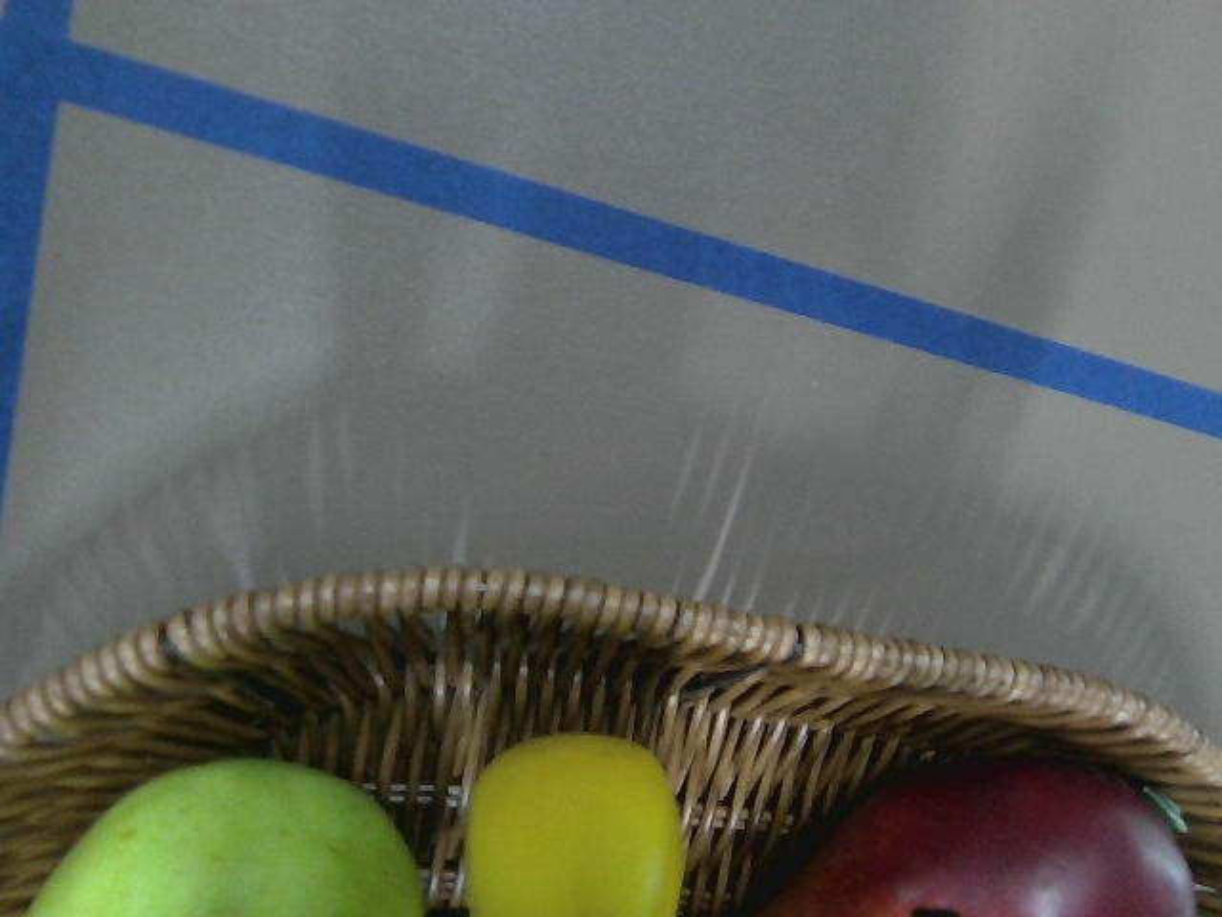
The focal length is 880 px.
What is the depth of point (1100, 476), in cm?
20.4
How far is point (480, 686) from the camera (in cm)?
18.3
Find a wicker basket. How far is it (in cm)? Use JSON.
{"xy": [384, 679], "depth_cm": 17.6}
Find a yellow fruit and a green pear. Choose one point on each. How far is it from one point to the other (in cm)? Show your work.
Yellow fruit: pixel (575, 831), depth ≈ 14.2 cm
Green pear: pixel (239, 835), depth ≈ 14.4 cm
Difference across the image ≈ 5.5 cm
Depth difference = 14.4 - 14.2 = 0.2 cm
Straight-line distance = √(difference across the image² + depth difference²) = √(5.5² + 0.2²) = 5.5 cm
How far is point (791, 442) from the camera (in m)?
0.189
